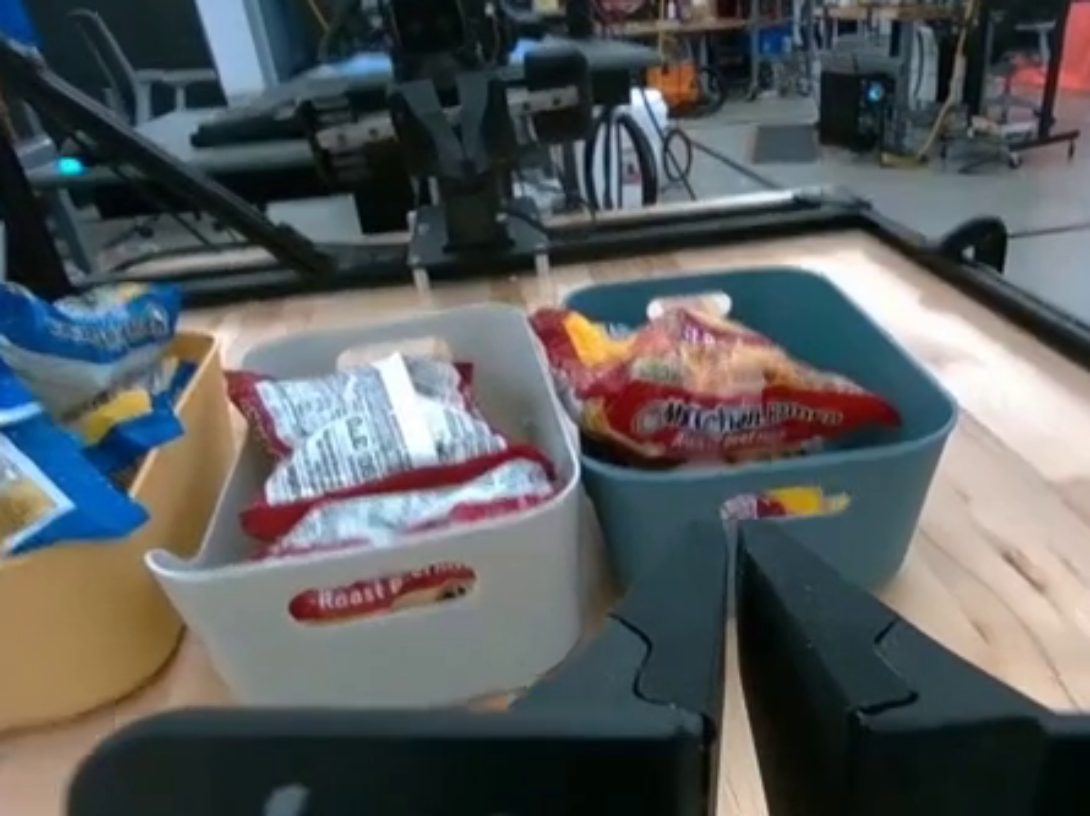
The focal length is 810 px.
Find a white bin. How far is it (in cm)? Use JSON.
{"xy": [434, 655], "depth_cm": 29.1}
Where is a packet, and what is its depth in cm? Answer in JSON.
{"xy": [689, 390], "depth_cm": 31.3}
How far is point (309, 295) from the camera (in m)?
0.736
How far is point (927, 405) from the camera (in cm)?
32.6
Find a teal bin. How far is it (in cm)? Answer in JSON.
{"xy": [870, 476], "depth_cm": 28.3}
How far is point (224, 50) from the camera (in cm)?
416.2
